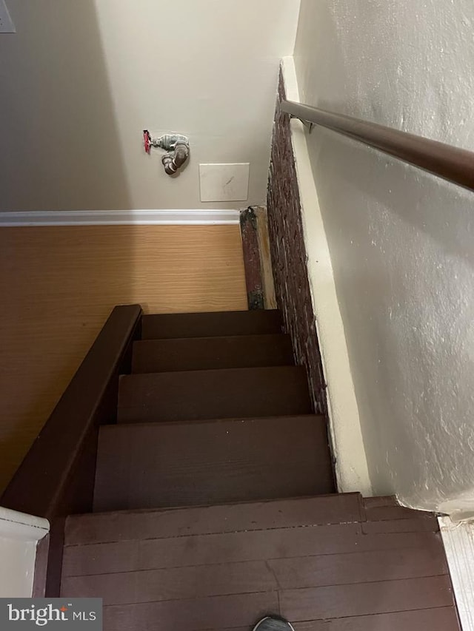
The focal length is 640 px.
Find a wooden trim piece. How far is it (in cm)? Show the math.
Pixel: (265, 257)
Edges: (260, 206), (270, 308)
Span in pixels = sqrt((270 - 260)**2 + (308 - 206)**2) = 102 px
Actual span ~ 42.3 cm
Depth = focal length * actual span / span in pixels = 640 * 42.3 / 102 = 265.4 cm
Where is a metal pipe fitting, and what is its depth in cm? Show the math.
Pixel: (172, 149)
Edges: (143, 132), (185, 160)
Span in pixels = sqrt((185 - 143)**2 + (160 - 132)**2) = 50 px
Actual span ~ 18.6 cm
Depth = focal length * actual span / span in pixels = 640 * 18.6 / 50 = 238.1 cm
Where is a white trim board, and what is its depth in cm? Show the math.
Pixel: (329, 317)
Edges: (284, 57), (355, 489)
Span in pixels = sqrt((355 - 284)**2 + (489 - 57)**2) = 438 px
Actual span ~ 112.8 cm
Depth = focal length * actual span / span in pixels = 640 * 112.8 / 438 = 164.8 cm
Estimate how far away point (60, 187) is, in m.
2.472
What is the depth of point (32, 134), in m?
2.251
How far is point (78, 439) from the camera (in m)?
1.475
